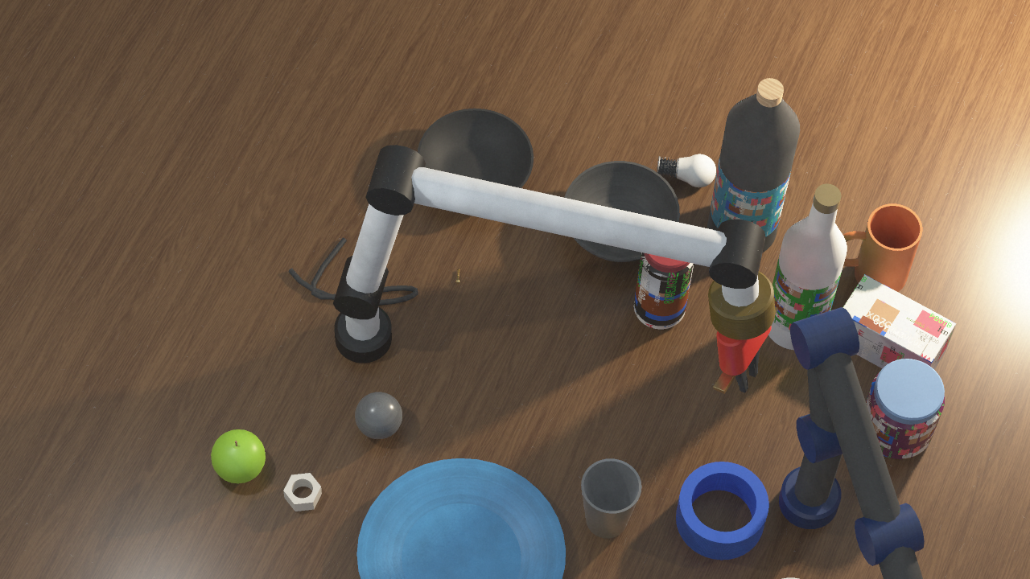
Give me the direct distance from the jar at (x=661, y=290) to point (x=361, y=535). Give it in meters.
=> 0.46 m
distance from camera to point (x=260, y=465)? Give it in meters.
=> 2.96 m
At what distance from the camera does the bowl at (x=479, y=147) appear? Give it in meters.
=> 3.23 m
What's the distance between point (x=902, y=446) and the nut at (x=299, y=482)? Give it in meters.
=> 0.72 m
